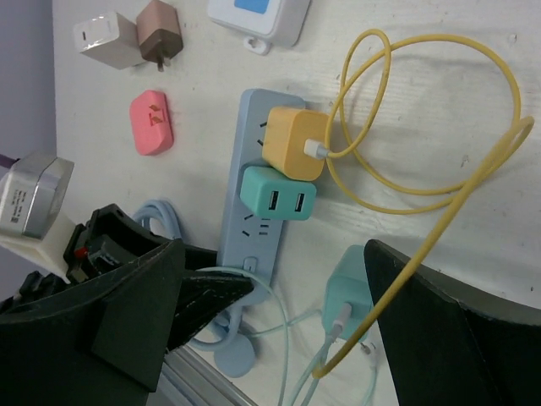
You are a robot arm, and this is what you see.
The separation between the fingertips and the blue power strip @ 250,237 measures 11.1 cm.
Relative to my fingers, the pink adapter is on my left.
Distance from the fingertips to the teal plug @ 275,196: 5.9 cm.
Right now, the yellow plug @ 290,126 is 8.1 cm from the gripper tips.
Only counting the approach direction, the pink adapter is forward of the fingertip plane by 22.4 cm.
